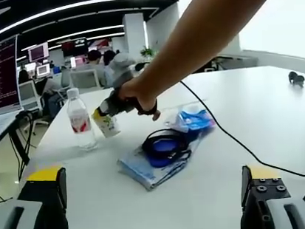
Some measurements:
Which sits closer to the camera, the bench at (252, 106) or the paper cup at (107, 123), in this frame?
the paper cup
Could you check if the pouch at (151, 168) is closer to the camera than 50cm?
yep
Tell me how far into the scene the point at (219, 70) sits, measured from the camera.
roughly 288.2cm
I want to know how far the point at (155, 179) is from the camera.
roughly 29.1cm
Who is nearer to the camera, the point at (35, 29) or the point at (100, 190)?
the point at (100, 190)
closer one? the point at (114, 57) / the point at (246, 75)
the point at (114, 57)
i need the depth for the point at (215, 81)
roughly 99.9cm
